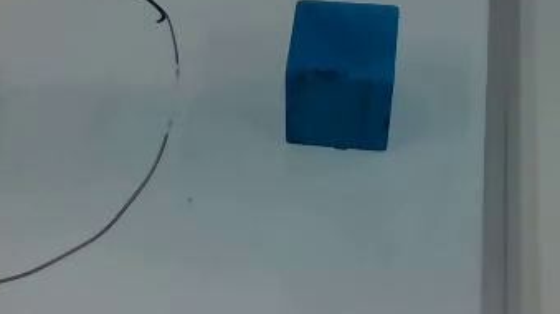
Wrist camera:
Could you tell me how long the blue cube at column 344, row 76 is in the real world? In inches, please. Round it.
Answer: It's 3 in long.
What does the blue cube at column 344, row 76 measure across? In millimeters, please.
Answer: Best guess: 48 mm.
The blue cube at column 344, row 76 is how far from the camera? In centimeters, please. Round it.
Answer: It's 44 cm away.
